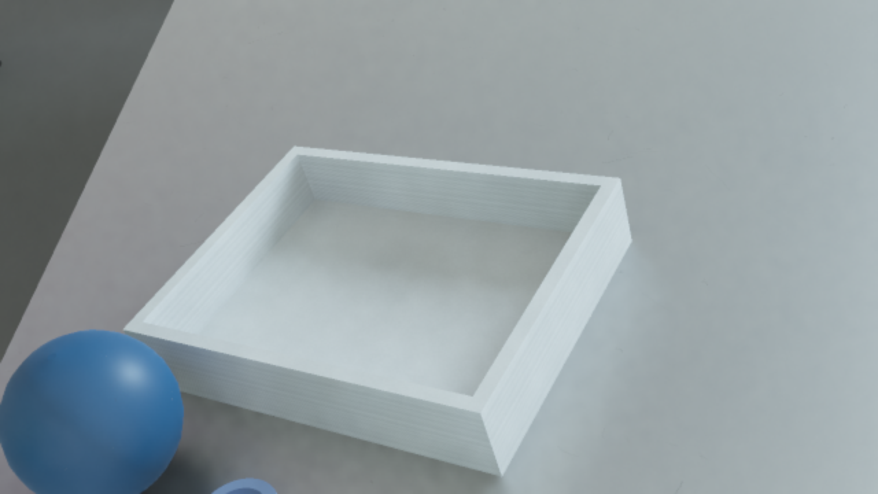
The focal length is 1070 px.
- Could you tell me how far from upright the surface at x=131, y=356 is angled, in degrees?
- 40°
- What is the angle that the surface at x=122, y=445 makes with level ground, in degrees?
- 77°
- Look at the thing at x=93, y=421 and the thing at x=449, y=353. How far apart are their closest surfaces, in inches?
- 0.4 in
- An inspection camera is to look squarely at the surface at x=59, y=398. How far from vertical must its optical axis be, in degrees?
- 34°
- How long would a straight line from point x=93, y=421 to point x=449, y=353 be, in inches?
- 5.3 in
